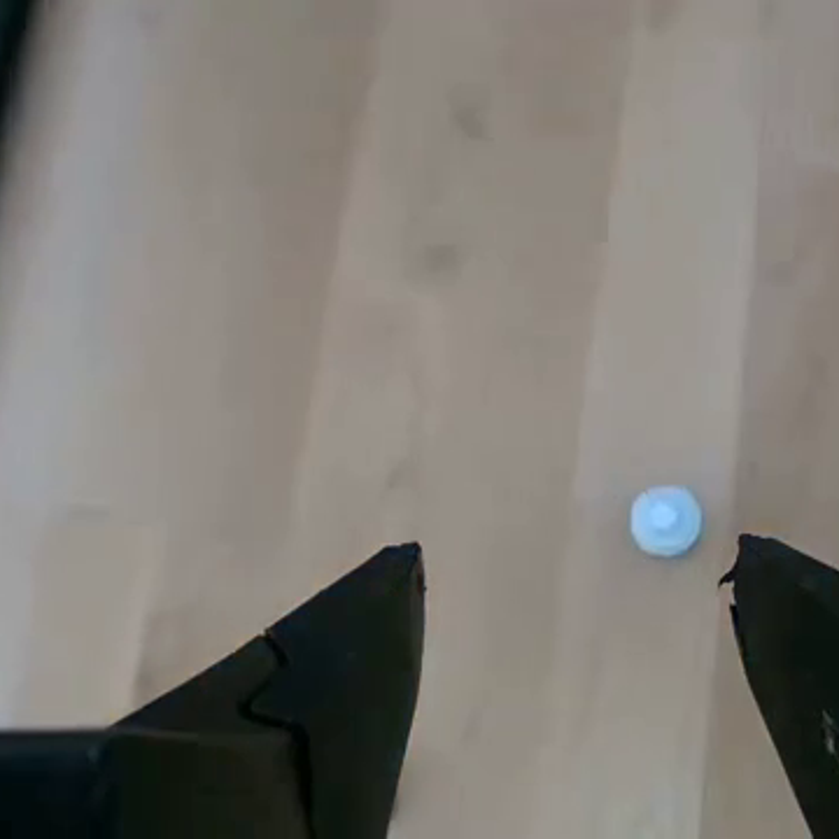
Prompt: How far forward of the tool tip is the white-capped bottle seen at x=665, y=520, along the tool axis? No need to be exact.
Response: Close to 7 cm.

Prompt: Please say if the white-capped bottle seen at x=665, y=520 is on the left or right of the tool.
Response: I'm going with right.

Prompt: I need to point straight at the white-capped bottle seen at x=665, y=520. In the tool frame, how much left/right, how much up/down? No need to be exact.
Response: Move 3 cm to the right and 3 cm down.

